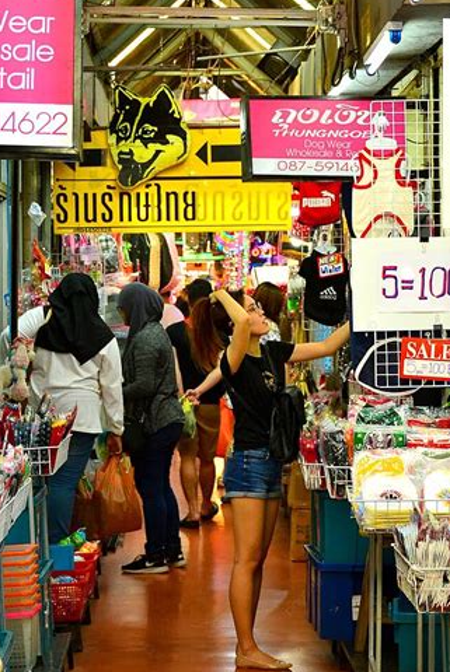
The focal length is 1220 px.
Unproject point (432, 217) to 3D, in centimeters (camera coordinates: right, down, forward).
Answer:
(103, -59, 606)

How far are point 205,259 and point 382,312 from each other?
672 inches

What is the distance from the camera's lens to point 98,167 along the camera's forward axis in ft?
28.9

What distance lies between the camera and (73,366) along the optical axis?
22.0ft

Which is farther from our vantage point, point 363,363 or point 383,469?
point 363,363

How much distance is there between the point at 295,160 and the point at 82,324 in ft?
5.01

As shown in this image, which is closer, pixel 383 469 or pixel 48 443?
pixel 383 469

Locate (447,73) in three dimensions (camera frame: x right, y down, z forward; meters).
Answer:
(0.70, -0.83, 3.81)

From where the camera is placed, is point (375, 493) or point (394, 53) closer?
point (375, 493)

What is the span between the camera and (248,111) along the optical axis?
6914mm

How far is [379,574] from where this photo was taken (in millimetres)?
4923

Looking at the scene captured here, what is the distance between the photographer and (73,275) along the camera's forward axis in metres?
6.74

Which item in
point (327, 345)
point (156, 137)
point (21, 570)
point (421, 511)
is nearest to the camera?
point (421, 511)

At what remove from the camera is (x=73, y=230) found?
882 centimetres

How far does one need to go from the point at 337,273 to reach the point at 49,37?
2.86 metres

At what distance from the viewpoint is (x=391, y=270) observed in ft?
17.8

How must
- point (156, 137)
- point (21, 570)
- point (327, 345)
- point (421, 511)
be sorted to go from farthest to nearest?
point (156, 137) → point (327, 345) → point (21, 570) → point (421, 511)

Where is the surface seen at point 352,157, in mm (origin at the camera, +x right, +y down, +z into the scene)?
(720, -1008, 6852)

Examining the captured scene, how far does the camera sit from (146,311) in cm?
817

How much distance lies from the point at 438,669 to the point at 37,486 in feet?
6.61

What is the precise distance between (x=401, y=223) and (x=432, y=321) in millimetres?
516

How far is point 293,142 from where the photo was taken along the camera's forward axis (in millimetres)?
6897

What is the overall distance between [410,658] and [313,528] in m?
1.18
